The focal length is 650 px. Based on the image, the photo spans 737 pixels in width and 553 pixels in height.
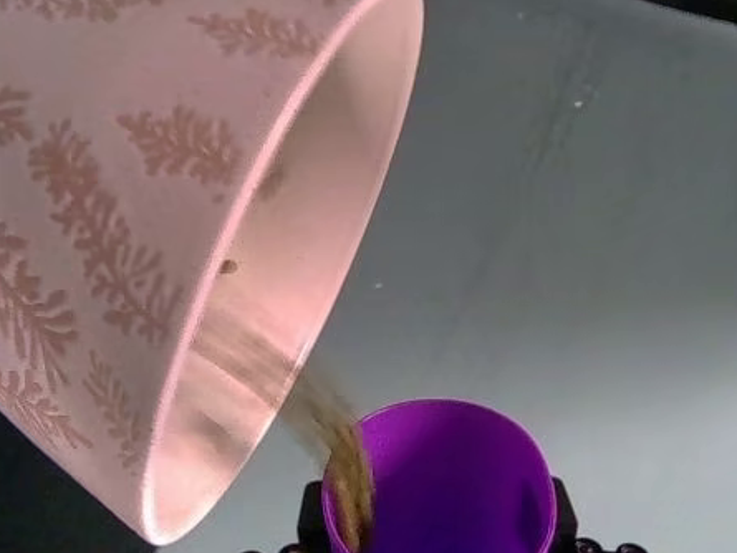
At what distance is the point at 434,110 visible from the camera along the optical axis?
83.8 centimetres

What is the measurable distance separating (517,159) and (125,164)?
774 millimetres

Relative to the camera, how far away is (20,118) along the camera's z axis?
9.9 centimetres

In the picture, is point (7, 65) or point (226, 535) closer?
point (7, 65)

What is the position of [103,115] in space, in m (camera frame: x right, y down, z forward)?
(-0.038, -0.023, 0.094)

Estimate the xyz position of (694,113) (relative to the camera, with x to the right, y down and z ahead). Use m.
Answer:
(0.424, -0.212, 0.827)

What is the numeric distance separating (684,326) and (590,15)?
1.406 ft

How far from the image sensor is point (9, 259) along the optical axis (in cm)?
9.8

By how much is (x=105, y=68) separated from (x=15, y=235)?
1.11 inches

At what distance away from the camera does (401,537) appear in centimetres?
16.8

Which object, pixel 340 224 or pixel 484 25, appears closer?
pixel 340 224

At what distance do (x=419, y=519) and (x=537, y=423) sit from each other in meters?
0.631

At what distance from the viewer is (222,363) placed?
0.193 meters

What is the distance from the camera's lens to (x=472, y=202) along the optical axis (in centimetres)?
81.1

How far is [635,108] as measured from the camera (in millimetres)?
830

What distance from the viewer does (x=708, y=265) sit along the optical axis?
78.9 cm

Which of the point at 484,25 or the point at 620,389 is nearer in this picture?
the point at 620,389

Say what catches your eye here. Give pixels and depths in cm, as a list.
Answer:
- cup (439,524): 16.7 cm
- pinkish bowl (110,232): 9.1 cm
